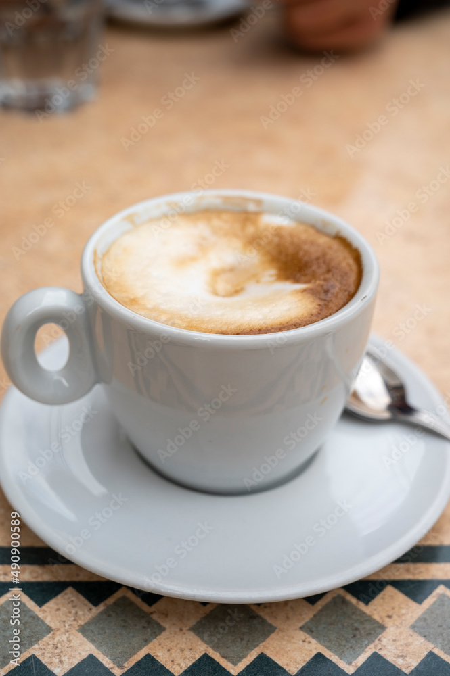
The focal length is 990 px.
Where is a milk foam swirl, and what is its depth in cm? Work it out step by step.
Location: (231, 272)
Edge pixels: (101, 270), (361, 274)
Apparent span = sqrt((361 - 101)^2 + (274 - 270)^2) = 260 px
Real span: about 7.3 cm
Distance = focal length * real span / apparent span = 990 * 7.3 / 260 = 27.8 cm
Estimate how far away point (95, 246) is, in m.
0.28
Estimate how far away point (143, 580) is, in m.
0.24
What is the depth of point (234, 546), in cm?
25.5
